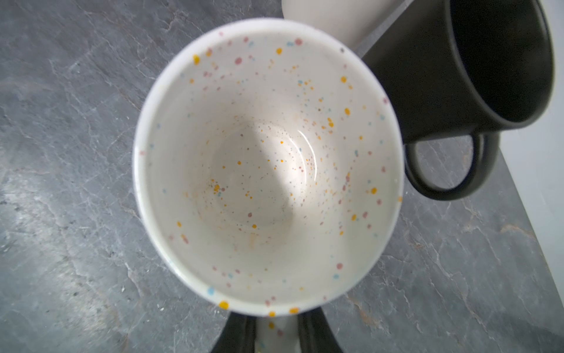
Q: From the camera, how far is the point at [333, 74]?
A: 2.9 inches
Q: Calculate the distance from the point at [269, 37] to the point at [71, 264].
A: 6.5 inches
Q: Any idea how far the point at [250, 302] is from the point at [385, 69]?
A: 5.4 inches
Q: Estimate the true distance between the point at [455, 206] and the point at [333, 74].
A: 9.8 inches
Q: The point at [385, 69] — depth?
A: 4.8 inches
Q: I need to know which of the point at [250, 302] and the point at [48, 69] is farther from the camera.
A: the point at [48, 69]
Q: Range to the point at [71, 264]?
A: 4.8 inches
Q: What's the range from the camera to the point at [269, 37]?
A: 2.6 inches
